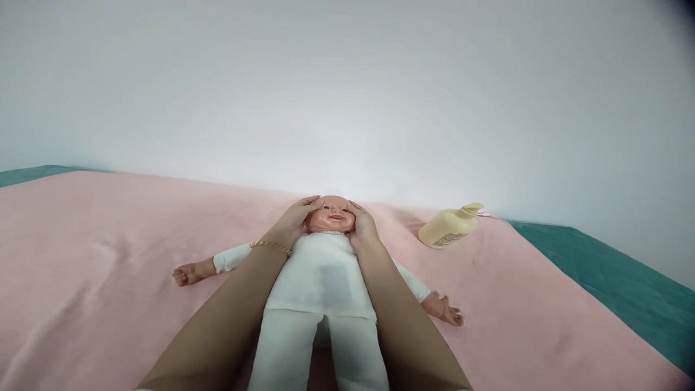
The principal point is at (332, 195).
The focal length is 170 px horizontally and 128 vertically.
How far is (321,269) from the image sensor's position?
0.258 meters

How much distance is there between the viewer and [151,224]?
0.357 m

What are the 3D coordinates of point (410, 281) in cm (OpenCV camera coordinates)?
(13.2, 19.4, 29.1)

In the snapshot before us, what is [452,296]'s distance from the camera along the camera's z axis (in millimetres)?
313

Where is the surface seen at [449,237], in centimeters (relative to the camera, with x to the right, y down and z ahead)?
(25.4, 12.4, 37.2)

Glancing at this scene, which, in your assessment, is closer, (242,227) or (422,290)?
(422,290)

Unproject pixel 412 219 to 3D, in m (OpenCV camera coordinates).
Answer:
(0.233, 0.096, 0.499)

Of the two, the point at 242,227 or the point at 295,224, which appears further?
the point at 242,227

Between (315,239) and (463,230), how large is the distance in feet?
0.991

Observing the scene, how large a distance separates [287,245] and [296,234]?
0.031m

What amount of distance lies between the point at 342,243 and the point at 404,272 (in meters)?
0.128

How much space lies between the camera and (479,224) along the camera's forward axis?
549 mm

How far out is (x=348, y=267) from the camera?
275mm

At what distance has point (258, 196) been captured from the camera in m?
0.492

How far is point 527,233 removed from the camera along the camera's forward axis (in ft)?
1.792

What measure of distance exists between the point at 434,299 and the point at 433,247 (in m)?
0.171

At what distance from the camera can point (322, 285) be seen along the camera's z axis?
0.790ft

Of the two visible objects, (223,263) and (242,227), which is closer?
(223,263)

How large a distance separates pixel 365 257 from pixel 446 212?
21.9 centimetres

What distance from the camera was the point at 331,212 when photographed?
0.335 metres

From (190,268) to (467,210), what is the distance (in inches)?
19.98
